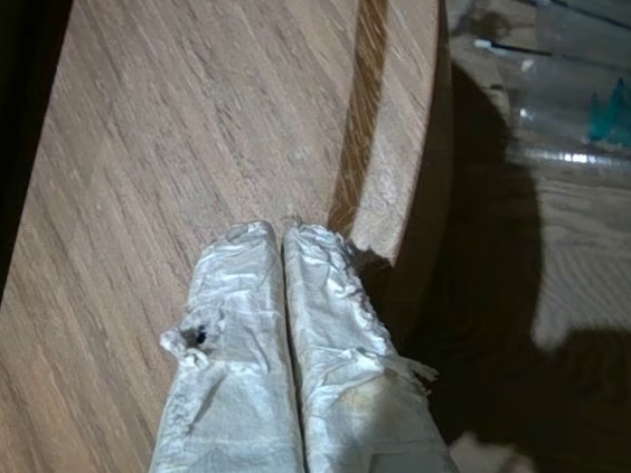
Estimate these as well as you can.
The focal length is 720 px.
(1) Could you work out the distance between pixel (247, 25) and pixel (94, 103) in cm?
Solution: 4.1 cm
(2) What's the camera depth reading for pixel (473, 311) in cm?
Solution: 71.9 cm
(3) Compute the depth of pixel (525, 196) in camera coordinates. Measure in cm.
Solution: 70.2 cm
(4) What's the camera depth reading for pixel (247, 25) in cm?
Solution: 16.2 cm
(5) how much farther is pixel (131, 334) compared to pixel (307, 407)
Measure in cm.
Solution: 8.0 cm
(6) Which one is more in the foreground, pixel (94, 103) or pixel (613, 377)?
Solution: Pixel (94, 103)
